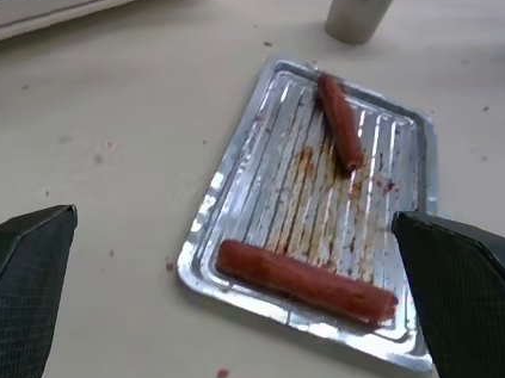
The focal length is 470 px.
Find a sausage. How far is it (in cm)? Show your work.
Location: (363, 302)
Edges: (219, 253), (393, 312)
Size in pixels = sqrt((393 - 219)^2 + (312 - 253)^2) = 184 px
True size: about 9.2 cm
Distance from the camera = focal length * true size / size in pixels = 470 * 9.2 / 184 = 23.5 cm
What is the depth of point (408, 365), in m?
0.222
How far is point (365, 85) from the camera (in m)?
0.395
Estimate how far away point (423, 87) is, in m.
0.405
